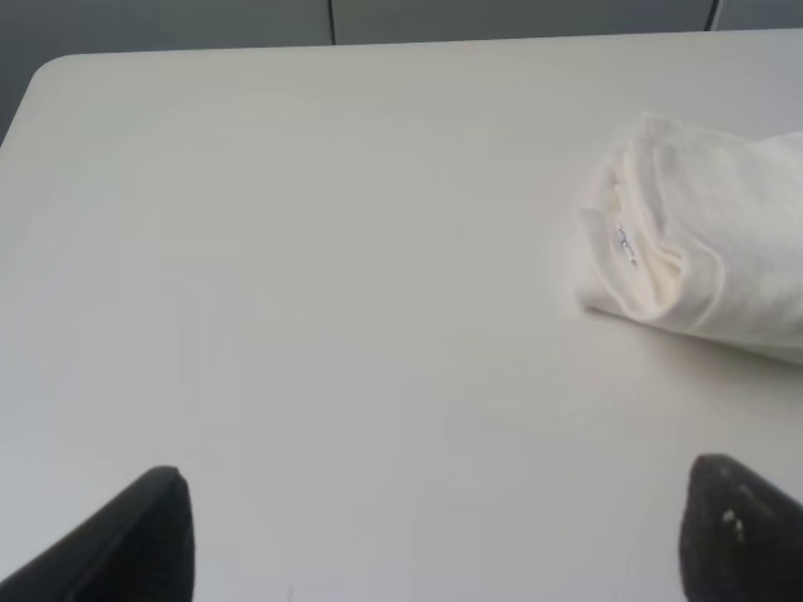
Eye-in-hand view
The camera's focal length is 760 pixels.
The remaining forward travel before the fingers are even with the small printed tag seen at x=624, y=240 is 14 inches.
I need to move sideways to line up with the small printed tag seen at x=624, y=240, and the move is 5 inches to the right.
